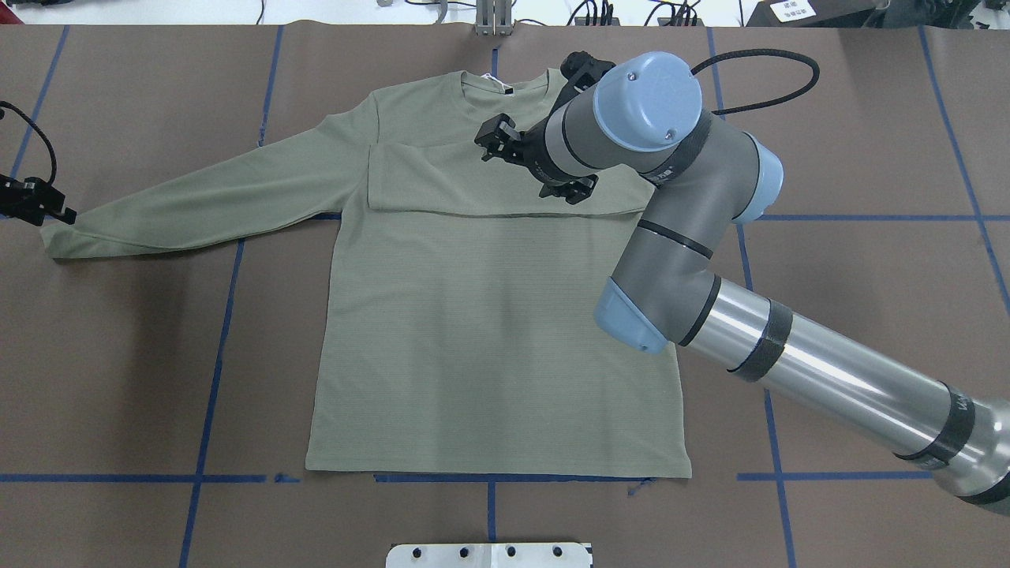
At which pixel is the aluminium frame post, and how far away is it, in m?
(493, 17), 0.991 m
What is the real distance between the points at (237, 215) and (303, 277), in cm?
16.0
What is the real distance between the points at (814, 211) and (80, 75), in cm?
129.5
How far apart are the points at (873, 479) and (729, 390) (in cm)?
22.1
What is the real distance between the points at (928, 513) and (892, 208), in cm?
46.6
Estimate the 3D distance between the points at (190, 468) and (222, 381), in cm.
12.2
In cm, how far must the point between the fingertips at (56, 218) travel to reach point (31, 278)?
10.4
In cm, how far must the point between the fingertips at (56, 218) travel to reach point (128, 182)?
11.7
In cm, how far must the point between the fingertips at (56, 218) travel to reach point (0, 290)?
13.8
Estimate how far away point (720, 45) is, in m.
1.037
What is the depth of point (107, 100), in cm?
97.5
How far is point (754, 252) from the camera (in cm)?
88.4
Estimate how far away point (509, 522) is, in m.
0.737
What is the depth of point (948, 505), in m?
0.757
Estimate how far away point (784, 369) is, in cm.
48.2
